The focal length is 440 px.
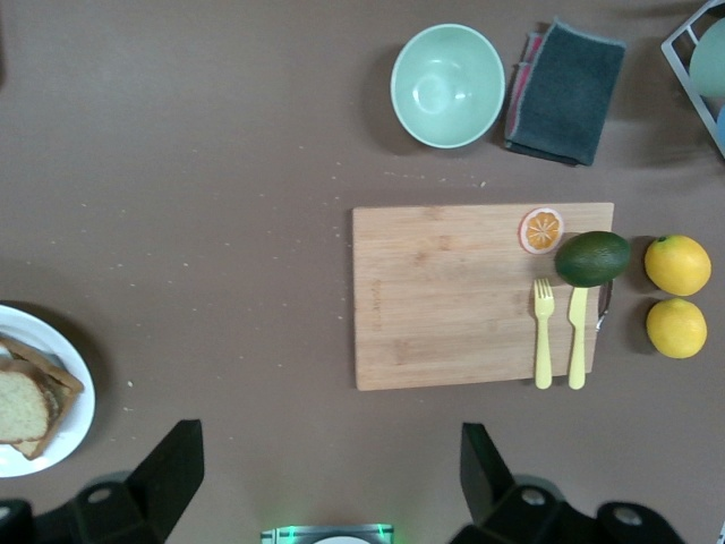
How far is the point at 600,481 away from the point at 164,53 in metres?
0.828

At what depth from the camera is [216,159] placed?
0.491m

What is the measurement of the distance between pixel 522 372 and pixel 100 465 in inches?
22.72

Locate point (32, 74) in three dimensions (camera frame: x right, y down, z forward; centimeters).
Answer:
(-34.5, -20.7, 45.0)

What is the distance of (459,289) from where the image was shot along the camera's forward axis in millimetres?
548

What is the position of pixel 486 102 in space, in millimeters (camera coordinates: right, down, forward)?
(130, -184, 469)

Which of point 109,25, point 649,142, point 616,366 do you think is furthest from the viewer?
point 616,366

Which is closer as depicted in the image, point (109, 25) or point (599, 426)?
point (109, 25)

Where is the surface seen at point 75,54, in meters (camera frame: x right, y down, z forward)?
(-0.300, -0.227, 0.450)

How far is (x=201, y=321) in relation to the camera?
0.538 meters

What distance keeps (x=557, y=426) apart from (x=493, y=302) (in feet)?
0.773

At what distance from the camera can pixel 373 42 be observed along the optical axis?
0.479 meters

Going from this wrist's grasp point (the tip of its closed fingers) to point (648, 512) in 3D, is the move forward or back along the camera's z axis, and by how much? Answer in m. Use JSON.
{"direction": "back", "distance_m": 0.068}

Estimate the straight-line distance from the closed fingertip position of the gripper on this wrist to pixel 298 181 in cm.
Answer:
38.8

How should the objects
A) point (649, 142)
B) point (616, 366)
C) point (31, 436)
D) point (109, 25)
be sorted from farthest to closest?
point (616, 366) → point (649, 142) → point (31, 436) → point (109, 25)

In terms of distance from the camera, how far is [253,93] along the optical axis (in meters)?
0.478

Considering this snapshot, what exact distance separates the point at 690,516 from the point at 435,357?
1.789 ft

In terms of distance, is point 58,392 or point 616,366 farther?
point 616,366

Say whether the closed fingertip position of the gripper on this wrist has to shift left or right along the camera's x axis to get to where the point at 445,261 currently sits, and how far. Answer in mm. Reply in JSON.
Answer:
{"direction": "right", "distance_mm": 109}

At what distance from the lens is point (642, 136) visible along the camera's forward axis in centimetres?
53.9

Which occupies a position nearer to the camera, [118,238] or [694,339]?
[118,238]

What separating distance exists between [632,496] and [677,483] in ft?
0.249

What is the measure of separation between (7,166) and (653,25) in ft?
2.441

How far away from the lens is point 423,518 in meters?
0.655

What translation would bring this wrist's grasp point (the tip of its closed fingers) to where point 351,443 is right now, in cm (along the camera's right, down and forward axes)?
(-0.8, 17.6, 44.3)

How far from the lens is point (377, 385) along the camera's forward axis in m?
0.572

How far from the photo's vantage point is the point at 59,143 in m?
0.469
